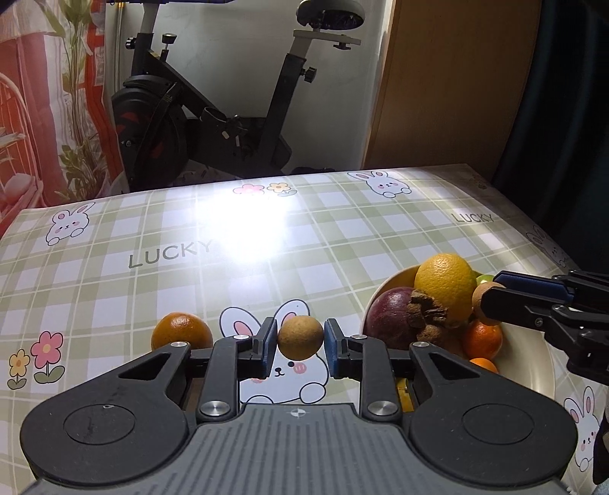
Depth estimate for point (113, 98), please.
812 mm
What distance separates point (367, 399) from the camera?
64 mm
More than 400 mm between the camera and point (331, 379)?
No
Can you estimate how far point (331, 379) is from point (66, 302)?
251 mm
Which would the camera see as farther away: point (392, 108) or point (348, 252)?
Point (392, 108)
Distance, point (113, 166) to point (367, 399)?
1124 mm
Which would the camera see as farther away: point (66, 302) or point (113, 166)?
Point (113, 166)
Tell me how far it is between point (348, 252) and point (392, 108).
392 mm
